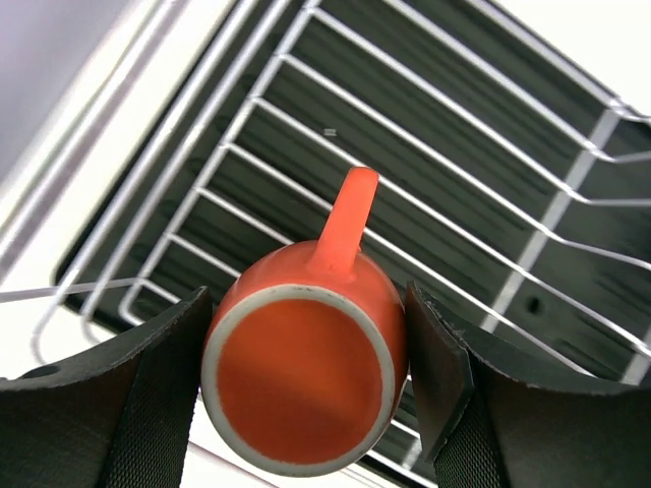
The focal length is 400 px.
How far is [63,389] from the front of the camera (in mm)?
73

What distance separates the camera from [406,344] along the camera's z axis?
13.3cm

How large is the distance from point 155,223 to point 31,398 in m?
0.185

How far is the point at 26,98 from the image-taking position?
248 millimetres

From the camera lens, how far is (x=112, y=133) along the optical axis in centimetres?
25.0

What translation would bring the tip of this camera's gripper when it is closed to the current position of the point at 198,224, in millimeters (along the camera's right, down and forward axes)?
(-72, -38, 92)

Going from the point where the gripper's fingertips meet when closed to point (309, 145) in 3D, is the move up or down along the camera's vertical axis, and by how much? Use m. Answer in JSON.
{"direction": "up", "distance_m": 0.087}

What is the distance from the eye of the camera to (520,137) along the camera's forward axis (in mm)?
270

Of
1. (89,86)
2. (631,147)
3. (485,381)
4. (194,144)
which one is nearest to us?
(485,381)

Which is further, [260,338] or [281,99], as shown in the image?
[281,99]

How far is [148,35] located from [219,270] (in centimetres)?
16.2

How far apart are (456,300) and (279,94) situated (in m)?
0.179

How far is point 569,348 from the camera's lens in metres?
0.292

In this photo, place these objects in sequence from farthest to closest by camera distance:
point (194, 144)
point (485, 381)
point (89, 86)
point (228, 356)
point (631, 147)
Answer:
point (631, 147), point (89, 86), point (194, 144), point (228, 356), point (485, 381)

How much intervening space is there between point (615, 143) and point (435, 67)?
148 millimetres

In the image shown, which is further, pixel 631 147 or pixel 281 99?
pixel 631 147

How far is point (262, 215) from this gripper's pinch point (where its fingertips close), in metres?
0.111

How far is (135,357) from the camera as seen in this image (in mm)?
102

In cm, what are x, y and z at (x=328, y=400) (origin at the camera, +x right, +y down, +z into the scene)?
(-0.1, 4.5, 11.6)

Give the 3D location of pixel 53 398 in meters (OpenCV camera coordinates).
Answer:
(-0.050, 0.027, 0.071)

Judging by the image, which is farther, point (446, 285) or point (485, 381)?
point (446, 285)

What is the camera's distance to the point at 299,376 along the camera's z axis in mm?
115

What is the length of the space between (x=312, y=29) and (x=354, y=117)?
5.8 cm

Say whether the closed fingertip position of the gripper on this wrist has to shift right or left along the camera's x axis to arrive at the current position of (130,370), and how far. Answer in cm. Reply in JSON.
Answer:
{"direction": "left", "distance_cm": 4.2}

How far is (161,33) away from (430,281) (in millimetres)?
242

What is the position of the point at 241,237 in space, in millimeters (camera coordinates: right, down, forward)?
(-55, -6, 243)

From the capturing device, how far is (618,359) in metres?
0.296
